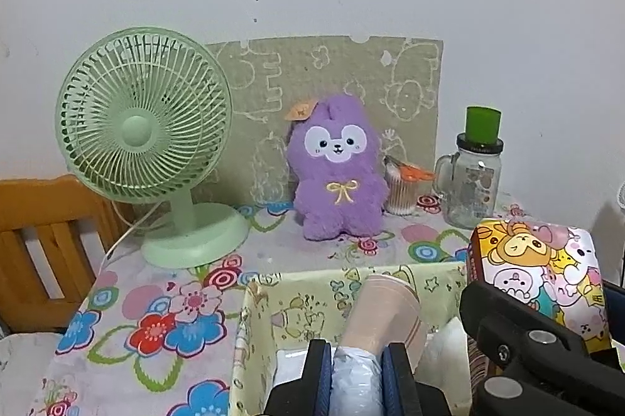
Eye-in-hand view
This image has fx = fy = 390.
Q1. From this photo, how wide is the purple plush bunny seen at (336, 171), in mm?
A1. 126 mm

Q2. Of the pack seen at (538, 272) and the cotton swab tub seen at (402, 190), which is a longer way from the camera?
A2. The cotton swab tub is farther.

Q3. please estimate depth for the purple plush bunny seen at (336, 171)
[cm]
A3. Maybe 53.7 cm.

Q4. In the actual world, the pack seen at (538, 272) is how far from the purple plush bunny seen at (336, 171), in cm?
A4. My estimate is 44.0 cm.

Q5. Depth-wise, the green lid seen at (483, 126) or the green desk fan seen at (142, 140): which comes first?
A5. The green desk fan is the nearer one.

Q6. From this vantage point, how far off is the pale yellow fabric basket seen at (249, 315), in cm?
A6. Roughly 28.8 cm.

